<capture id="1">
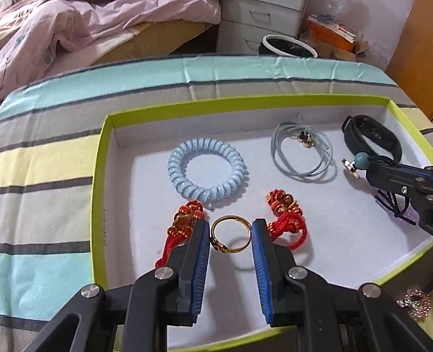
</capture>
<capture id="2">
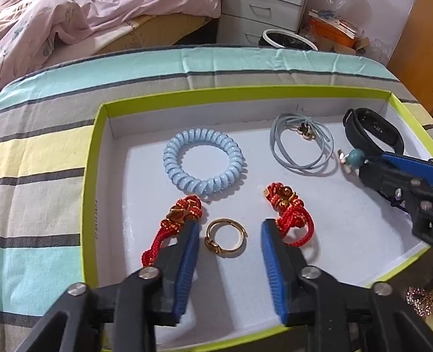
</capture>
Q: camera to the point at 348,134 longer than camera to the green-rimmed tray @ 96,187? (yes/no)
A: yes
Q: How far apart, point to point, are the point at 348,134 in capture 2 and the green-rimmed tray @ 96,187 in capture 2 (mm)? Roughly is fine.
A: Close to 201mm.
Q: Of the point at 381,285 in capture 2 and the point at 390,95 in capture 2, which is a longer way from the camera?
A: The point at 390,95 in capture 2 is farther.
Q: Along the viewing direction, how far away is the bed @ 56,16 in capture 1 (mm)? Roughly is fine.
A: I'd estimate 378mm.
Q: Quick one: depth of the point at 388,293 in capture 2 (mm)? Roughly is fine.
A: I'd say 59mm.
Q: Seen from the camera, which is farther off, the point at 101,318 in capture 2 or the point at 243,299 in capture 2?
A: My answer is the point at 243,299 in capture 2.
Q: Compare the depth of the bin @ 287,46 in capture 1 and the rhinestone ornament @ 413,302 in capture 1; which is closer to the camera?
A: Should be the rhinestone ornament.
